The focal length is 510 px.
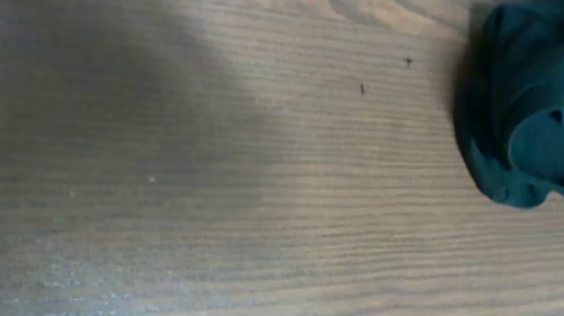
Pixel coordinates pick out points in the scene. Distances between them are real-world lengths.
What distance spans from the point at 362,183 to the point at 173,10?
11.9 cm

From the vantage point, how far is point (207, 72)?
226 millimetres

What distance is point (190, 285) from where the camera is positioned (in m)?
0.204

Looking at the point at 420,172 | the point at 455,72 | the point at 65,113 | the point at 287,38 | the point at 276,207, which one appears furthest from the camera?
the point at 455,72

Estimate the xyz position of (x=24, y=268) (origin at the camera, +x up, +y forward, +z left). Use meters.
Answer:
(-0.038, 0.180, 0.089)

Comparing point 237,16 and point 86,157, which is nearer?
point 86,157

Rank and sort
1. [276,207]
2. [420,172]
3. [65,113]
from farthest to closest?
[420,172] → [276,207] → [65,113]

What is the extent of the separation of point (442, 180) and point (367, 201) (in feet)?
0.175

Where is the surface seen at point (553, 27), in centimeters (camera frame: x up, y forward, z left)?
(7.3, 27.5, -15.1)

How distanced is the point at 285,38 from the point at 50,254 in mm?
140

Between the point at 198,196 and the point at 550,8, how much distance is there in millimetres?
227

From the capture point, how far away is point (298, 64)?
0.813 feet

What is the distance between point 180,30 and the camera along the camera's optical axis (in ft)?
0.734

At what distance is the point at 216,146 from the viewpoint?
221mm

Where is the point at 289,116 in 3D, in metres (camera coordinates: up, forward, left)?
(0.019, 0.240, -0.004)

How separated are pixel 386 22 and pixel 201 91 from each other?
118 millimetres

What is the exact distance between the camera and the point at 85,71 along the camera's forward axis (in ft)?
0.664

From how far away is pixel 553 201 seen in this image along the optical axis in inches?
12.43

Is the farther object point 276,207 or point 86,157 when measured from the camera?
point 276,207

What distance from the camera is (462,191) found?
0.281 m

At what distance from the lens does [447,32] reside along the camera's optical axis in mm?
301

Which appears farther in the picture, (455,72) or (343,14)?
(455,72)

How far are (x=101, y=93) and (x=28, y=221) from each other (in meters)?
0.055
